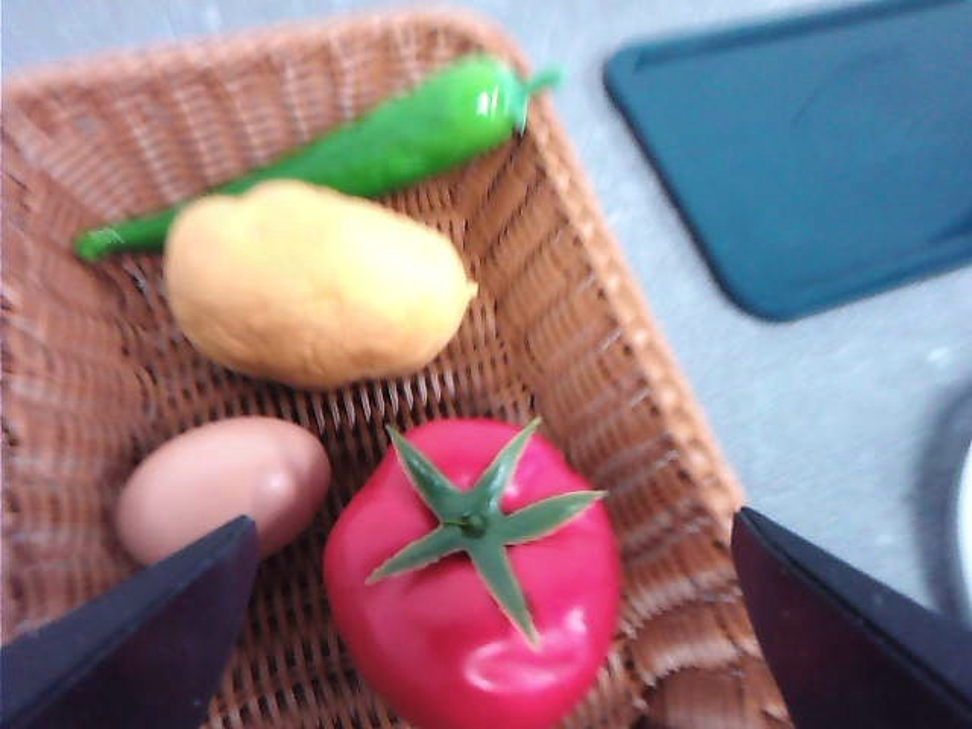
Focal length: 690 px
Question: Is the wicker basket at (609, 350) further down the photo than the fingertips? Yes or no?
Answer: No.

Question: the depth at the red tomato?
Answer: Close to 0.160 m.

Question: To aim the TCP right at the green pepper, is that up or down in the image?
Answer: Head up to aim at the green pepper.

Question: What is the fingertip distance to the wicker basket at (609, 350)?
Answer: I estimate 0.109 m.

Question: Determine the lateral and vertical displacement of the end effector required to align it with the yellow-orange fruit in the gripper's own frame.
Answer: The offset is 0.055 m to the left and 0.023 m up.

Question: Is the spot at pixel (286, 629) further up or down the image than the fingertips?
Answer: In the image, the spot at pixel (286, 629) appears further down.

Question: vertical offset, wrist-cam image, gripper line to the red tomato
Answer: Looks like 0.035 m down.

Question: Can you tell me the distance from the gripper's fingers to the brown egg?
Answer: approx 0.107 m

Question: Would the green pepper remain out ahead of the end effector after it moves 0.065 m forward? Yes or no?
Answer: yes

